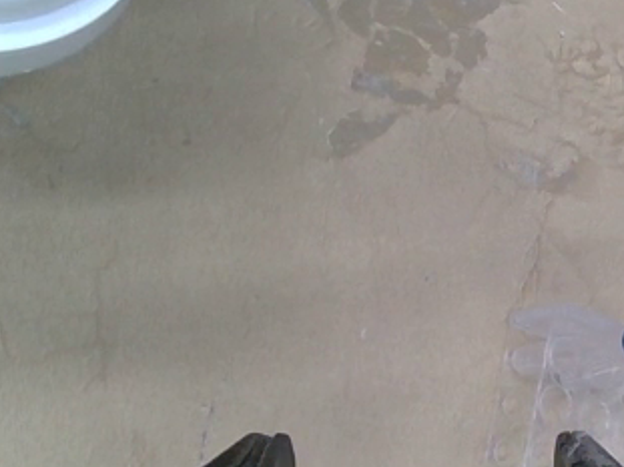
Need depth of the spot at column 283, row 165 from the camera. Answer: 31.9 cm
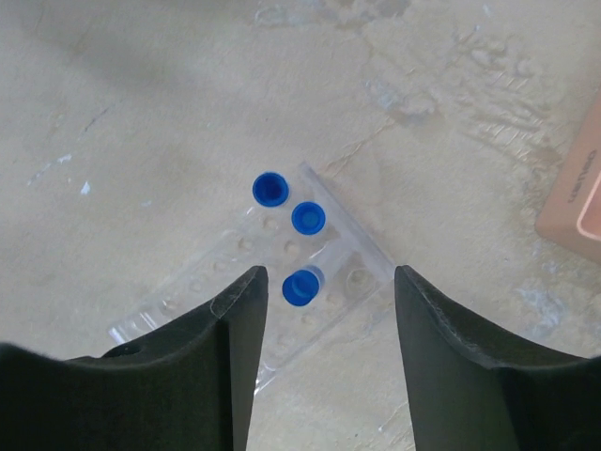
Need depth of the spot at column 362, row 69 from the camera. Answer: 24.2 cm
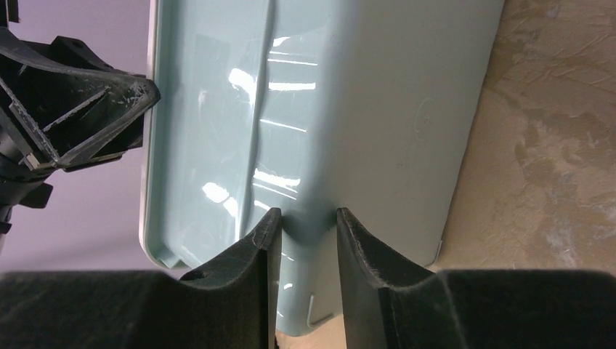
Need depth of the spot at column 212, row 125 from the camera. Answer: 19.1 cm
